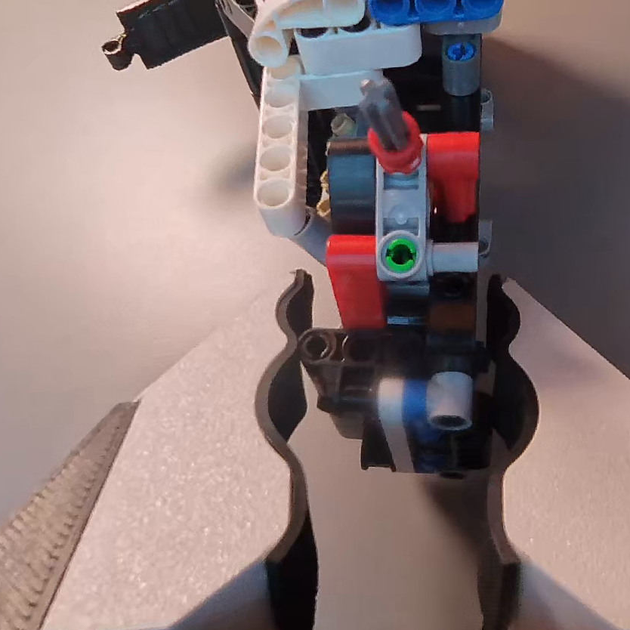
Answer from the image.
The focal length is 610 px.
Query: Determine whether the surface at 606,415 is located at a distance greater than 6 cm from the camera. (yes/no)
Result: yes
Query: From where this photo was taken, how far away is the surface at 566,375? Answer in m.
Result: 0.095 m
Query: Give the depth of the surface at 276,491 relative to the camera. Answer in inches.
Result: 3.1 in
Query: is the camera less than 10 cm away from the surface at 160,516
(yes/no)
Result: yes
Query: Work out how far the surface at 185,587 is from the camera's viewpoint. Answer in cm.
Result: 6.9 cm
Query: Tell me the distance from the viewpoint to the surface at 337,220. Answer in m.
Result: 0.109 m
